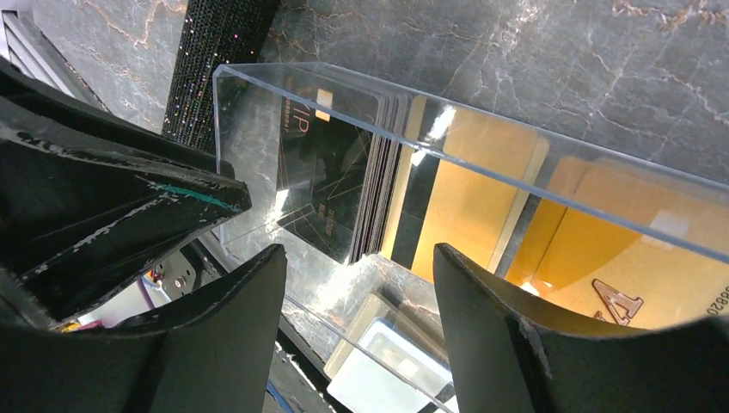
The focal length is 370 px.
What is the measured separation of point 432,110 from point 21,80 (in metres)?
0.145

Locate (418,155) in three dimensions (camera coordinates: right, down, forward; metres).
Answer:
(0.025, -0.024, 0.170)

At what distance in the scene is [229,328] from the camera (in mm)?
85

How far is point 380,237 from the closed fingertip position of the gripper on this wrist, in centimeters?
5.0

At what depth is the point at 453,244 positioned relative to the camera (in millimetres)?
176

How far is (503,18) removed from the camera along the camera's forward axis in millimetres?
137

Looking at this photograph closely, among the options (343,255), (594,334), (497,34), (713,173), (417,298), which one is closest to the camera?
(594,334)

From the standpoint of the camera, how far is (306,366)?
30.4 centimetres

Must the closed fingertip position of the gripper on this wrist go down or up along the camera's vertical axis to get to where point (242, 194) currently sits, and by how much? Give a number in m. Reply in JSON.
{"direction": "up", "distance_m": 0.023}

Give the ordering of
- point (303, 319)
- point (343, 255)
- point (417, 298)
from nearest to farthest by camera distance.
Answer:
point (343, 255)
point (417, 298)
point (303, 319)

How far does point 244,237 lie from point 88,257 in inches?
6.34

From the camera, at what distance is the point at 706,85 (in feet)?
0.367

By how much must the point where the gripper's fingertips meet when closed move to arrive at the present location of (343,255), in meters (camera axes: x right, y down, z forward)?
(-0.009, 0.007, 0.037)

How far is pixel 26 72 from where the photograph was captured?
0.454 metres

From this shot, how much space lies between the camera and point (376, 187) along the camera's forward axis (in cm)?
17.6

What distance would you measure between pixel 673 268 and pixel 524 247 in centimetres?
4.4

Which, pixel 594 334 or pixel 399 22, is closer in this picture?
pixel 594 334

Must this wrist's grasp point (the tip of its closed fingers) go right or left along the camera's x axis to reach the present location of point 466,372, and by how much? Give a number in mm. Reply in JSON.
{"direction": "right", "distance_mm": 30}

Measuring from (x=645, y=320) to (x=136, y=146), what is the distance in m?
0.196

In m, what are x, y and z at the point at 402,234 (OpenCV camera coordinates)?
(0.020, 0.014, 0.191)

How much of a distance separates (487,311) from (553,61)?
9.9 cm

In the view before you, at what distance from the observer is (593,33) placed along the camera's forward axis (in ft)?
0.404

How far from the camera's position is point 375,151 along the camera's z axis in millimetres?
162

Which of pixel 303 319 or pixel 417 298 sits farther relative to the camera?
pixel 303 319

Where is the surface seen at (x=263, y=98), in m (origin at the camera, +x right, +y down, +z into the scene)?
(-0.061, -0.067, 0.228)

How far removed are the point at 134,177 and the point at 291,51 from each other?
11.3 cm

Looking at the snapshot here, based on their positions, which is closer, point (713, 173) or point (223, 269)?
point (713, 173)
